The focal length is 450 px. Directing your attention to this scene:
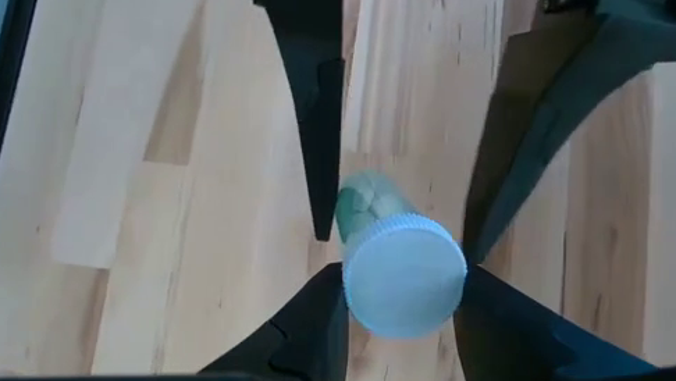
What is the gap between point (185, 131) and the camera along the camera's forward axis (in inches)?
11.21

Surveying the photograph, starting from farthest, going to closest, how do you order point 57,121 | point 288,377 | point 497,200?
1. point 57,121
2. point 497,200
3. point 288,377

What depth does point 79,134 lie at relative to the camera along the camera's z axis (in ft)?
0.97

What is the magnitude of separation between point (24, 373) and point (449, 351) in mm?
251

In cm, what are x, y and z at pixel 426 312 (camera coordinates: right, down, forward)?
(1.8, 2.5, 9.2)

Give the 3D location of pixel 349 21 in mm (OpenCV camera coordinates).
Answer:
(8, -104, 280)

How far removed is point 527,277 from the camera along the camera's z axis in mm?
237

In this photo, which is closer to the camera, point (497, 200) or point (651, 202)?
point (497, 200)

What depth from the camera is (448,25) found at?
269 mm

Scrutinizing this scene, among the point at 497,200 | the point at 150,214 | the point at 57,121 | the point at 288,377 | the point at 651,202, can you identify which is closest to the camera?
the point at 288,377

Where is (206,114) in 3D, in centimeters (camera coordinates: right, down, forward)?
(-8.1, -4.7, 28.4)

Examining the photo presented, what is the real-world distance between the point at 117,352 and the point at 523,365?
264 mm

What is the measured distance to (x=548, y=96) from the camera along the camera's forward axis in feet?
0.33

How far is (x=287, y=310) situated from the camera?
7.9 cm

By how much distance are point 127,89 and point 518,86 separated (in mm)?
260

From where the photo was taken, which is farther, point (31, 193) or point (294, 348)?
point (31, 193)

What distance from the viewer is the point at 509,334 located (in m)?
0.07

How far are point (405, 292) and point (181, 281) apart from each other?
0.21 m

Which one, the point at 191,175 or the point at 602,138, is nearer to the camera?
the point at 602,138

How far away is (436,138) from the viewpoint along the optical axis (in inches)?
10.19

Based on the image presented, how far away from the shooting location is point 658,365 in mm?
219

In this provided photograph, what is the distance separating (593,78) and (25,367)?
327mm
